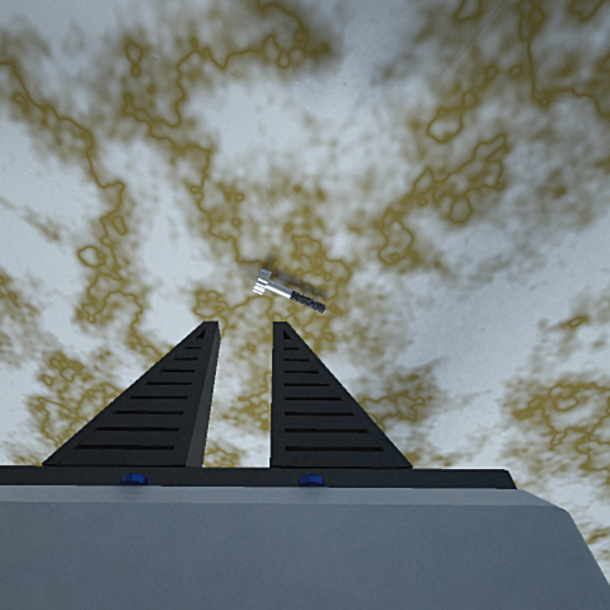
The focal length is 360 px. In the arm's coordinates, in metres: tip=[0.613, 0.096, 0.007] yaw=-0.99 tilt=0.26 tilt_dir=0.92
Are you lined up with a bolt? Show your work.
Bolt: at (285, 291)
Spot straight below the gripper: (274, 243)
Offset right in the picture ≈ 0.007 m
Offset up in the picture ≈ -0.025 m
Picture right, in the arm's axes = (cos(yaw), sin(yaw)) = (cos(-0.99), sin(-0.99)) = (0.549, -0.836)
Picture up, in the arm's axes = (-sin(yaw), cos(yaw)) = (0.836, 0.549)
Move = offset right × picture right + offset up × picture up = 0.007 × (0.549, -0.836) + (-0.025) × (0.836, 0.549) = (-0.017, -0.020) m
New position = tip + move = (0.613, 0.096) + (-0.017, -0.020) = (0.596, 0.076) m
Length of the move = √((-0.017)² + (-0.020)²) = 0.026 m
Lined up (within 0.02 m)? 0.026 ≥ 0.02, so no
